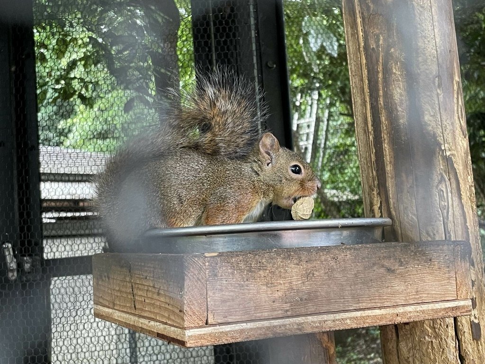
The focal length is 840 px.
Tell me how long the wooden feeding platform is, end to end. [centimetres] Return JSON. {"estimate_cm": 25.9}
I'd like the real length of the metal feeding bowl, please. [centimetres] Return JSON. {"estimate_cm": 17.7}
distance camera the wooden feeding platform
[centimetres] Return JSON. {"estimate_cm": 56.6}
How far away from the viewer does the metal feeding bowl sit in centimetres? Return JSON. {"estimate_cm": 59.4}
